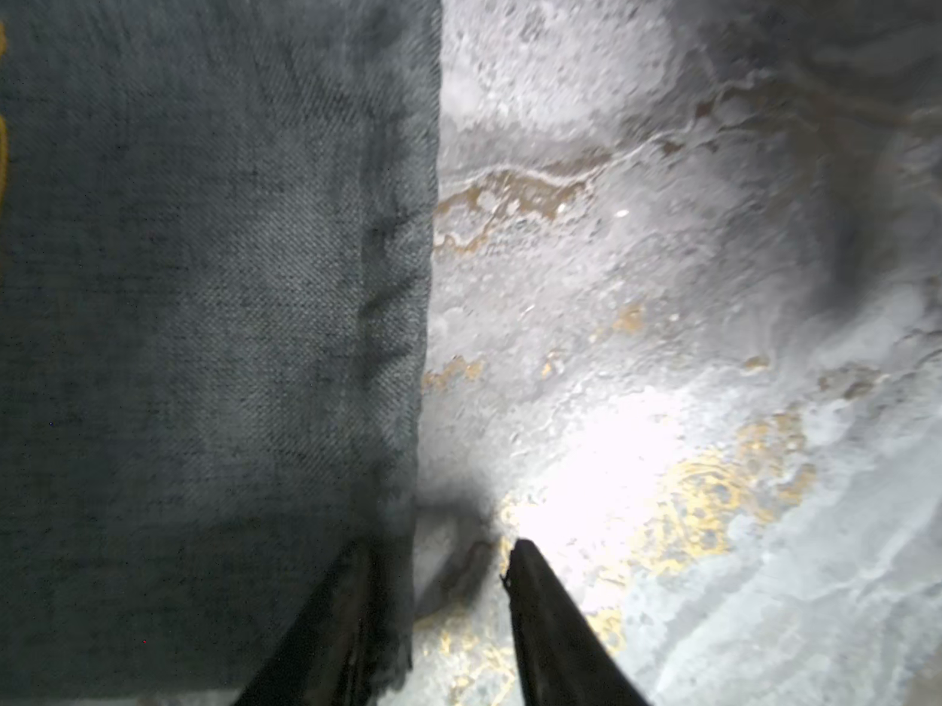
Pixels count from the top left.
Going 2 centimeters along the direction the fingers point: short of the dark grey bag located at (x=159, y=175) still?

Yes.

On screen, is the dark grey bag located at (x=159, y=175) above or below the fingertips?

In the photo, the dark grey bag located at (x=159, y=175) is above the fingertips.

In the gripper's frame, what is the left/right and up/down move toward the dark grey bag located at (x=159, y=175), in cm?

It's 6.7 centimeters left and 7.8 centimeters up in the gripper's frame.

